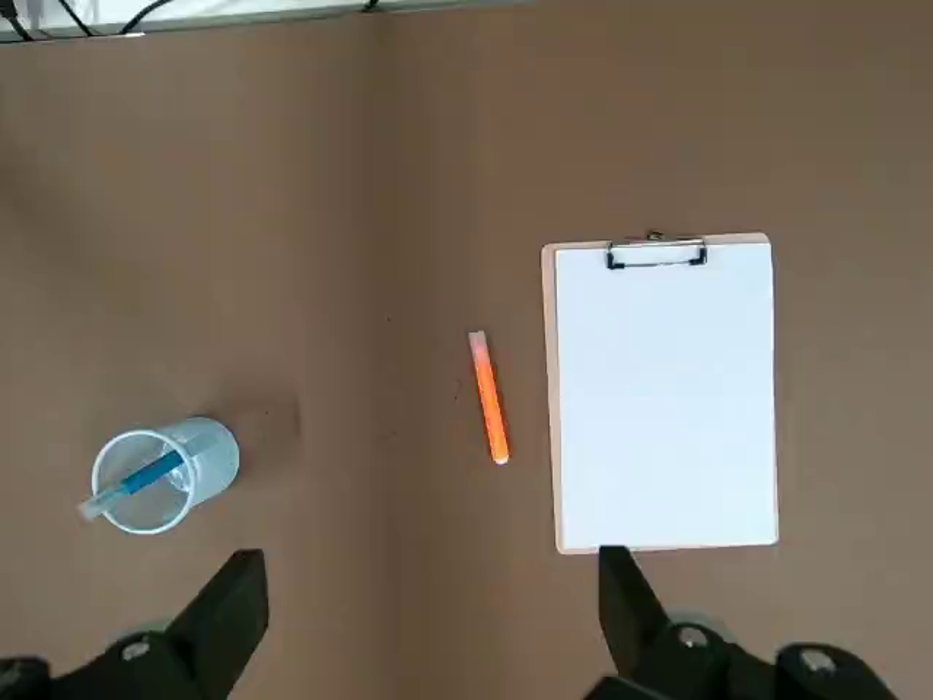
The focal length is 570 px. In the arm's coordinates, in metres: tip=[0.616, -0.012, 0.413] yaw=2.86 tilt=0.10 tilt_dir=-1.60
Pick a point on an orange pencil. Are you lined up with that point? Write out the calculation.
Orange pencil: at (489, 416)
Where the gripper would land: (472, 401)
Offset right in the image ≈ 0.017 m
Offset up in the image ≈ -0.014 m
Image right, in the arm's axes = (cos(yaw), sin(yaw)) = (cos(2.86), sin(2.86)) = (-0.961, 0.278)
Image up, in the arm's axes = (-sin(yaw), cos(yaw)) = (-0.278, -0.961)
Move = offset right * image right + offset up * image up = 0.017 * (-0.961, 0.278) + (-0.014) * (-0.278, -0.961) = (-0.012, 0.018) m
New position = tip + move = (0.616, -0.012) + (-0.012, 0.018) = (0.604, 0.006) m
Distance to move = sqrt((-0.012)^2 + 0.018^2) = 0.022 m
Lined up (within 0.02 m)? 0.022 >= 0.02, so no
